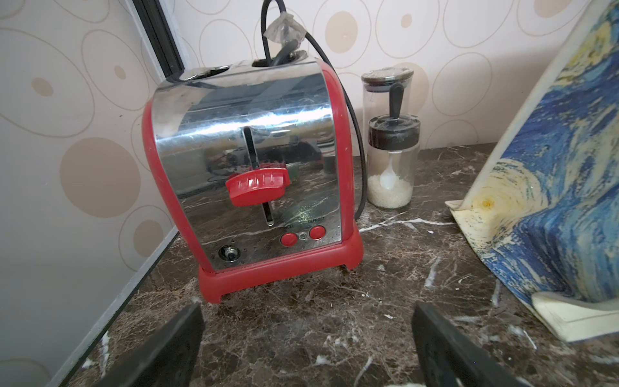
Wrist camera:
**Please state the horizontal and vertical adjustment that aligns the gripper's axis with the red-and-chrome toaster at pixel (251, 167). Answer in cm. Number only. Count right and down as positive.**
-4.3, -2.9

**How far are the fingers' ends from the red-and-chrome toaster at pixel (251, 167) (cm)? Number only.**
10.8

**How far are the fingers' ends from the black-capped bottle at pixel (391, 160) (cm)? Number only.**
22.5

